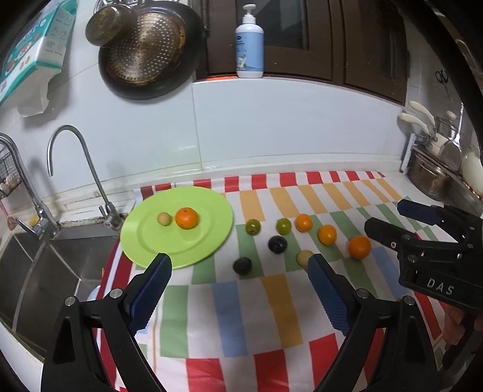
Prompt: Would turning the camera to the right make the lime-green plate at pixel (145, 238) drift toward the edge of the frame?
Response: yes

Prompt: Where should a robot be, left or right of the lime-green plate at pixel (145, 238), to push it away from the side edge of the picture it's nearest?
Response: left

